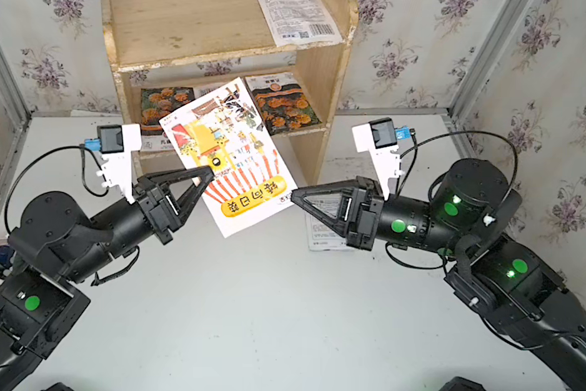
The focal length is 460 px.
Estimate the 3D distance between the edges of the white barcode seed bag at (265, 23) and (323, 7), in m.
0.111
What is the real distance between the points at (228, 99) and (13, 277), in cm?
31.8
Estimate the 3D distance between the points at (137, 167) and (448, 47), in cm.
81.5
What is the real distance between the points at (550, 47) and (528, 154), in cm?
23.3
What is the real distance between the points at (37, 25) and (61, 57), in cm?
9.3
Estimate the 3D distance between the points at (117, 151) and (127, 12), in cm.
37.2
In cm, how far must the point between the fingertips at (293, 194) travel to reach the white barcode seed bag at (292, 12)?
36.4
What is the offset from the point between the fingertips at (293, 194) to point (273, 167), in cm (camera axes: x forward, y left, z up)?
-0.4, 2.5, 3.4
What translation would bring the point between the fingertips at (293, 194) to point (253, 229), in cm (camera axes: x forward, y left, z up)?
0.9, 4.9, -4.4
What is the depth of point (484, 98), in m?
1.179
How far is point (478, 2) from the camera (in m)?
1.035
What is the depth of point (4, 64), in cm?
112.4
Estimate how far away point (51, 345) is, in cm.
49.0
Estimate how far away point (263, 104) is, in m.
0.941
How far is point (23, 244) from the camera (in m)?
0.434
